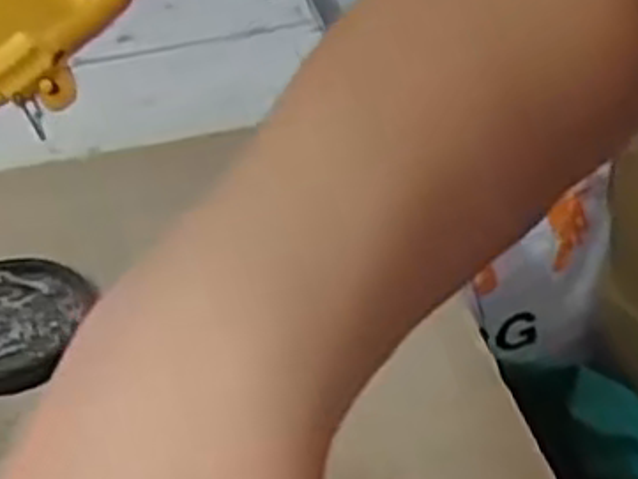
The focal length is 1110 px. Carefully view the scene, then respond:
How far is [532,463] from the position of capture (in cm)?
35.0

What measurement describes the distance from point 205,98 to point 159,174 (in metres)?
0.093

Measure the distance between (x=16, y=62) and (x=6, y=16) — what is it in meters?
0.015

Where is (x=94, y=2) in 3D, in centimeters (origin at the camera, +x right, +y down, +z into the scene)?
(-7.1, -7.5, 35.0)

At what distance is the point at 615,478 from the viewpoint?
792 mm

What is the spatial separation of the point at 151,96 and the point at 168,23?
60 mm

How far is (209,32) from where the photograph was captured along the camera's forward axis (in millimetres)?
608

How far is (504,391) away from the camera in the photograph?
1.204 ft

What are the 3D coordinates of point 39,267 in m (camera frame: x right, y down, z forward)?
(-0.111, 0.011, 0.438)

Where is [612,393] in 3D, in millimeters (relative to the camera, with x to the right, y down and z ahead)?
(217, 114, 833)

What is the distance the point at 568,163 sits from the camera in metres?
0.276

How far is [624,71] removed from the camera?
280 millimetres

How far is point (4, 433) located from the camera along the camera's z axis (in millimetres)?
380

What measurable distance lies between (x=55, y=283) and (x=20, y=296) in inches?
0.57

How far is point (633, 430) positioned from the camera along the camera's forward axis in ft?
2.665

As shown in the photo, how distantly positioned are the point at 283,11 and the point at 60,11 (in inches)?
11.35

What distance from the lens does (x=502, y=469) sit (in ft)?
1.144
